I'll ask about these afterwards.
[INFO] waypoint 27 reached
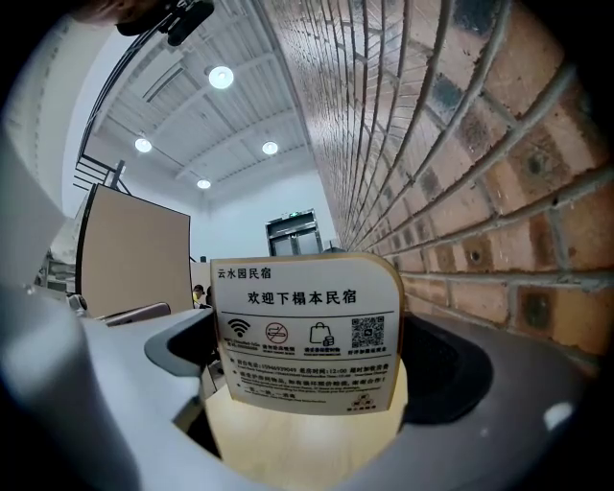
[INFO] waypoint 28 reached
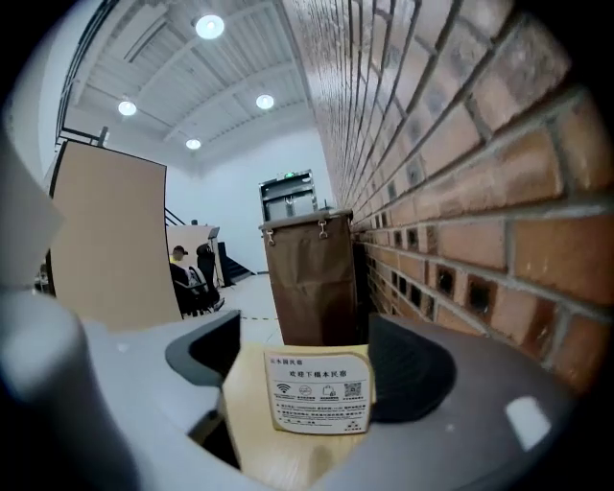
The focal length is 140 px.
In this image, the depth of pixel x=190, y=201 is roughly 4.68 m.
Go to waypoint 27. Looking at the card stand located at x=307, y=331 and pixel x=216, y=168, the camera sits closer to the card stand located at x=307, y=331.
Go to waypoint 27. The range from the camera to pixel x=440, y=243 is 0.19 m.
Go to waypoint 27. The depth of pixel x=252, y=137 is 4.14 m.
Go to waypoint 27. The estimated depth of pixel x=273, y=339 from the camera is 0.07 m.
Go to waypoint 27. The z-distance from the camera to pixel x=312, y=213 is 4.90 m.
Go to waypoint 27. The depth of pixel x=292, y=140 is 4.68 m.
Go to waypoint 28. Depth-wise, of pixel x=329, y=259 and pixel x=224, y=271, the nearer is pixel x=329, y=259.
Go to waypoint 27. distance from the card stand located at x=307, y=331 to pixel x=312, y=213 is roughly 4.95 m
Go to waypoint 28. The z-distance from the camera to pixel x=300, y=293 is 0.59 m.
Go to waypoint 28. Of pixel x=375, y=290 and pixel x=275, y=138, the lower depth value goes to pixel x=375, y=290.
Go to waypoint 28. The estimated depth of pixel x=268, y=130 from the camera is 4.34 m.
